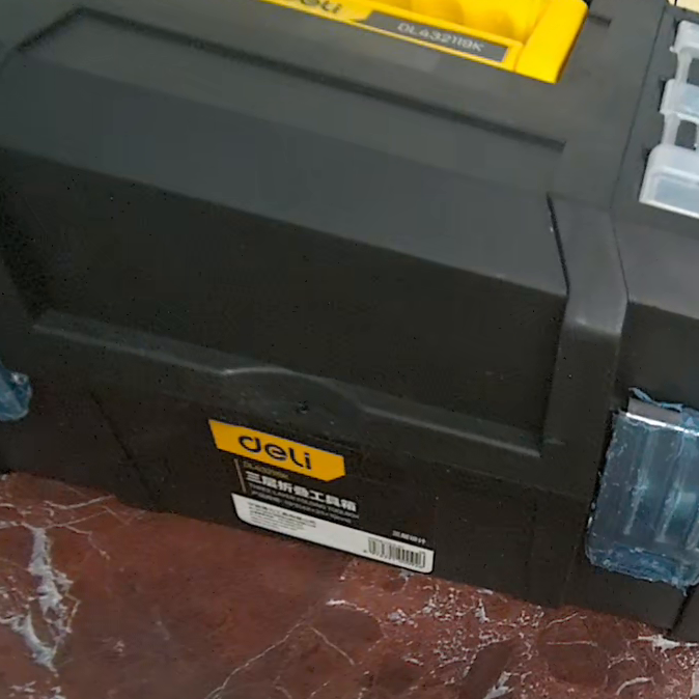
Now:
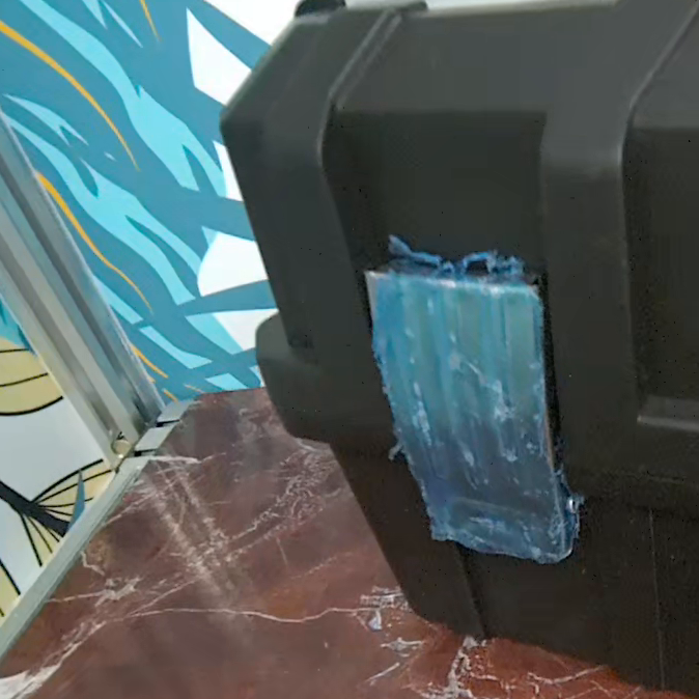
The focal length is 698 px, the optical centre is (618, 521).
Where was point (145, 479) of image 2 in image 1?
out of view
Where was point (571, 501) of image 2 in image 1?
[16, 377]
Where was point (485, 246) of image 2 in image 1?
out of view
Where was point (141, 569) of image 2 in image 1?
out of view
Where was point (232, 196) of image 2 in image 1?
out of view
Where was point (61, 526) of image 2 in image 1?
out of view
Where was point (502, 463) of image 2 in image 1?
out of view
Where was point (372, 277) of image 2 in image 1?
out of view
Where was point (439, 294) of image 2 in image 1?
out of view
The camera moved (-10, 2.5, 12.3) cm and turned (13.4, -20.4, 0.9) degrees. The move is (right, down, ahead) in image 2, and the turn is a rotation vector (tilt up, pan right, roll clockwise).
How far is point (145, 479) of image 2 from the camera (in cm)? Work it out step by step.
In image 1: out of view, so can't triangulate
Depth ≈ 36.1 cm
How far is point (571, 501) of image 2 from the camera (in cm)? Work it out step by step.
In image 1: (16, 377)
Lens distortion: small, but non-square pixels can throw off triangulation
Depth ≈ 18.1 cm
